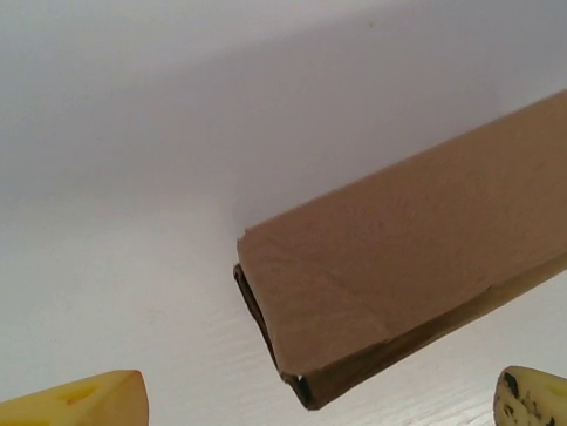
| which nearer the box near [459, 245] or point [43, 122] | box near [459, 245] |
| point [155, 363] camera range (centimeters) | 21 |
| point [509, 268] distance to camera (centimeters) | 11 |
| lens-to-point [512, 323] distance (centimeters) | 22 |
| the box near [459, 245] ↔ point [492, 425] distance (centimeters) | 15 |
